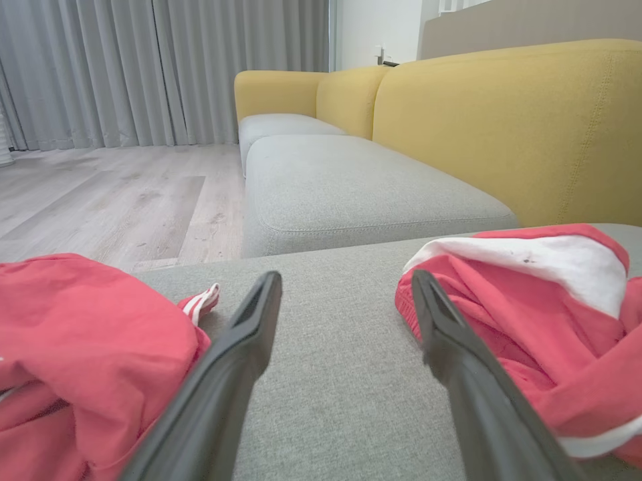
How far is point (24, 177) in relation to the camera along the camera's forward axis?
2222 mm

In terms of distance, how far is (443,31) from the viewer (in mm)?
1488

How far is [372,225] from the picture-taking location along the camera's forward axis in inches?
22.87

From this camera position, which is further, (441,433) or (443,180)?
(443,180)

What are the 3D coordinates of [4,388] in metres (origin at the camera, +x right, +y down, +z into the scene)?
(-0.124, 0.058, 0.127)

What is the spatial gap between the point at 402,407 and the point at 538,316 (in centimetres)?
9.5

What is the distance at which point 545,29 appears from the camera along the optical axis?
0.968 meters

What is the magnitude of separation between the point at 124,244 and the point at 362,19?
2.225m

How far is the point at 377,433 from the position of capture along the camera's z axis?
17.0 cm

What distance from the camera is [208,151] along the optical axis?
3033mm

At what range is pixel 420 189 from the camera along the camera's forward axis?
2.251 ft

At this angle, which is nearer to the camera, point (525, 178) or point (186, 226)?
point (525, 178)

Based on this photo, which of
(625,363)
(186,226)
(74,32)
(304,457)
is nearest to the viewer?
(625,363)

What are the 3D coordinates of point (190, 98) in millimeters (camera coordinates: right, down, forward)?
(-1245, -1367, 3264)

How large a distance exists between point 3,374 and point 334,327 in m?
0.182

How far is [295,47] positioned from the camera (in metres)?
3.283

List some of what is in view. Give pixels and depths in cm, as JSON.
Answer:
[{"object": "wooden floor", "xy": [83, 201], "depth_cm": 174.4}]

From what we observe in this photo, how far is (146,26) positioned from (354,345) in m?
3.685
